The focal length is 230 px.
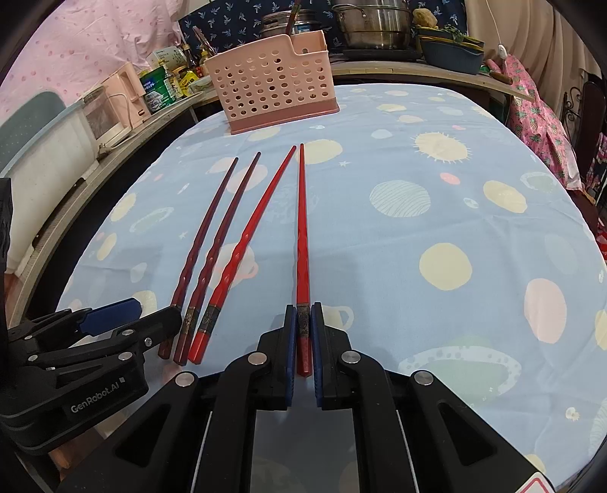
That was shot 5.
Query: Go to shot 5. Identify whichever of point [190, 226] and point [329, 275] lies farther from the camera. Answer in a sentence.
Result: I think point [190, 226].
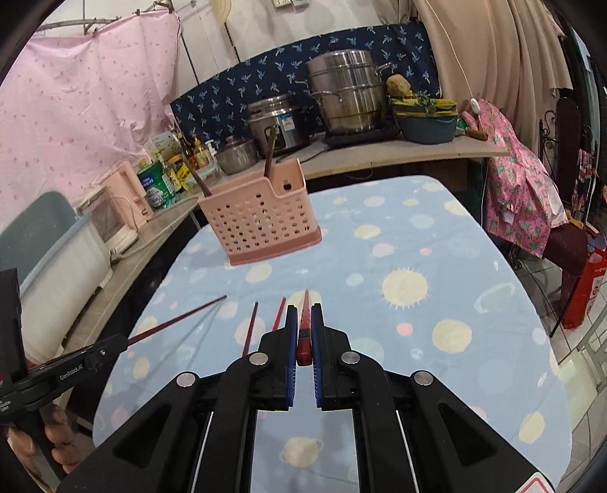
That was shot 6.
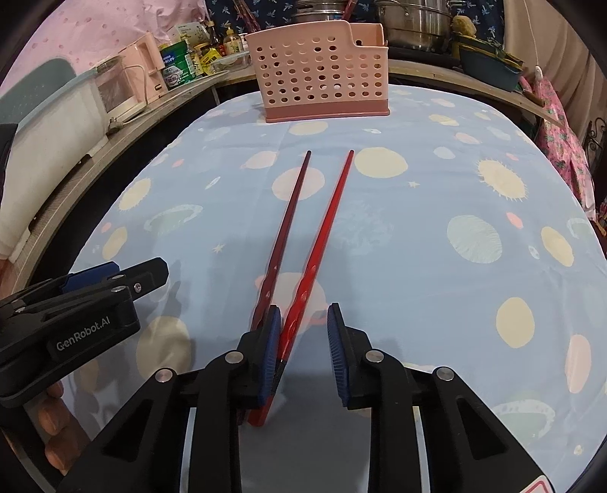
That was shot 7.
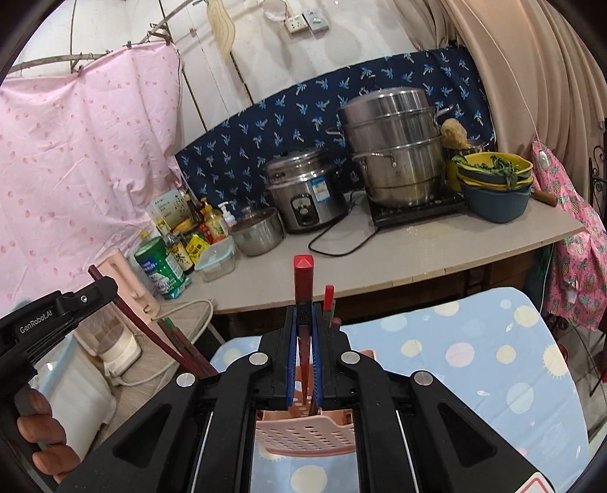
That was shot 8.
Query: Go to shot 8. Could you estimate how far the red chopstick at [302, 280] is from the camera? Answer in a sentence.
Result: That's 10 centimeters.
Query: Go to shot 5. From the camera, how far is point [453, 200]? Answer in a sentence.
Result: That's 16 centimeters.
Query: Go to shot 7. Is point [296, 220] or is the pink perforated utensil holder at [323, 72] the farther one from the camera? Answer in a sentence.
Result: I'd go with the pink perforated utensil holder at [323, 72].
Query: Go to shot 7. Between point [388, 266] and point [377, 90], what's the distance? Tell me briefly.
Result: roughly 26 centimeters
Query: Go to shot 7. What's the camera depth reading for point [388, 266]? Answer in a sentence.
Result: It's roughly 14 centimeters from the lens.
